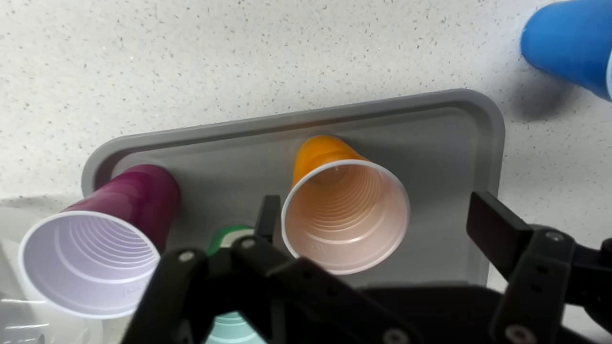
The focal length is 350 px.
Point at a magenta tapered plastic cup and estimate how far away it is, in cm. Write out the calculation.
Location: (90, 250)
Edge pixels: (62, 309), (130, 168)
Size in pixels = √((130 - 62)² + (309 - 168)²) = 157 px
Actual size ≈ 12.3 cm
Distance from the camera = focal length · actual size / size in pixels = 350 · 12.3 / 157 = 27.4 cm
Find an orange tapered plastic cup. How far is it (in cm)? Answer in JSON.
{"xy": [345, 215], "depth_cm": 31.5}
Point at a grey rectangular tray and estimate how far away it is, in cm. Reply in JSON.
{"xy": [430, 134], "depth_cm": 35.8}
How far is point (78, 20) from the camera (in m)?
0.286
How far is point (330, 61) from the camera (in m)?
0.320
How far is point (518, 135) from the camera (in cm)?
37.1
